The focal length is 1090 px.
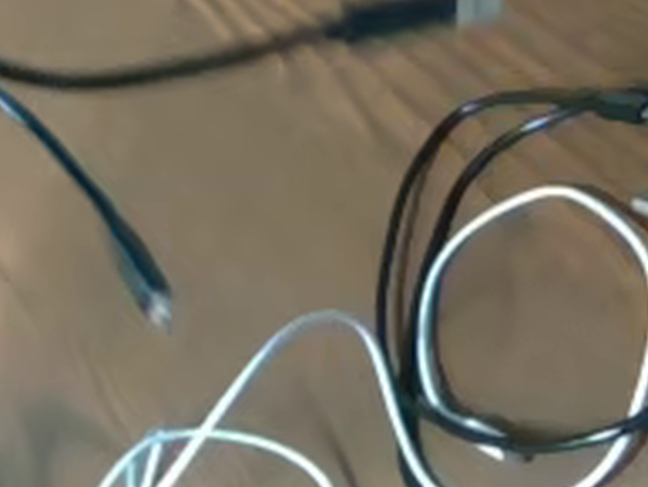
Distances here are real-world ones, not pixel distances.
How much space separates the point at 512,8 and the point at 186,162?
0.662ft

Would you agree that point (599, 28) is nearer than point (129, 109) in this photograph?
Yes

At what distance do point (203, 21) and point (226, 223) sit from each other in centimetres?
13.9

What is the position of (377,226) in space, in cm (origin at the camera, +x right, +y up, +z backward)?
(2.3, 0.8, -45.3)

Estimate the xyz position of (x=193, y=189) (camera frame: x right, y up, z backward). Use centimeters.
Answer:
(-6.5, 2.8, -55.2)

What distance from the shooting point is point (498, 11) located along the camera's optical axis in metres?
0.444

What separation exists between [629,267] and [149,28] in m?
0.369

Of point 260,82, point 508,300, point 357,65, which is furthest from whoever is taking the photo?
point 260,82

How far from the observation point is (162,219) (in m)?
0.562

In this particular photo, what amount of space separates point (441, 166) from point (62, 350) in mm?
251

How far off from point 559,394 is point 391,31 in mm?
196

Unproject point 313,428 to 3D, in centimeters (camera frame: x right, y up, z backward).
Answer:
(-0.3, -7.2, -44.0)

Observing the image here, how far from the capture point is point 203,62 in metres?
0.588

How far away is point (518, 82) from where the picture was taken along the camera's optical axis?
1.392ft

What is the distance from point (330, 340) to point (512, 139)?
110 millimetres

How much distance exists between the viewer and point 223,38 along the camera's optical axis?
58.3cm

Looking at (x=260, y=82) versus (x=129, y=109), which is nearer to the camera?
(x=260, y=82)

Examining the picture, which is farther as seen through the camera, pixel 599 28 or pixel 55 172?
pixel 55 172

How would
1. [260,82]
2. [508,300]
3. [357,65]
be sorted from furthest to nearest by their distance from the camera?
1. [260,82]
2. [357,65]
3. [508,300]

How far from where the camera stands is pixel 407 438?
15.79 inches

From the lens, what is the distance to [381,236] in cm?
44.9

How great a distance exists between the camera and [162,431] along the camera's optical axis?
50.5 cm

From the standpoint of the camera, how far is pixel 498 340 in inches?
15.37
